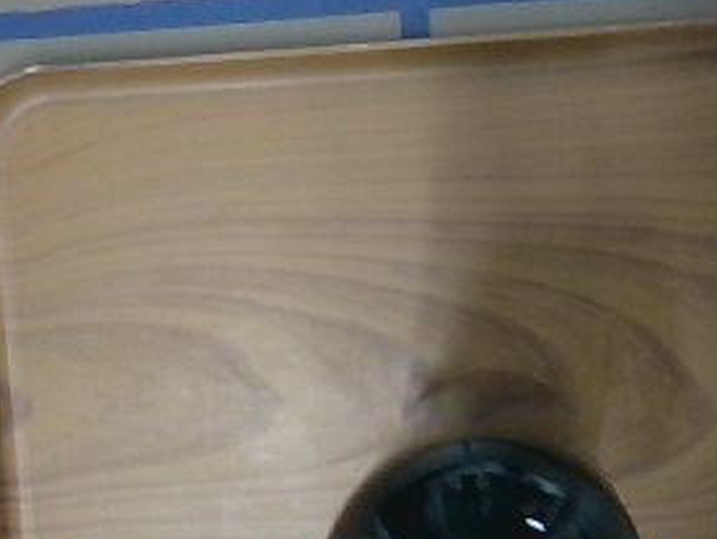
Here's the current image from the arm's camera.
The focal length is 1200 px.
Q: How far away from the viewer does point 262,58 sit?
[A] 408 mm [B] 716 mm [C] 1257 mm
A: [A] 408 mm
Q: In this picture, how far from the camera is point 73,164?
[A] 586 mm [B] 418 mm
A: [B] 418 mm
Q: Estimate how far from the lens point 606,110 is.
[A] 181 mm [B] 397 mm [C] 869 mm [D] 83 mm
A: [B] 397 mm
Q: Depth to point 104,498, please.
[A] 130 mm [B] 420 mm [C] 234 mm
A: [B] 420 mm
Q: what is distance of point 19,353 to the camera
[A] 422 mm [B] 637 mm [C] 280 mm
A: [A] 422 mm
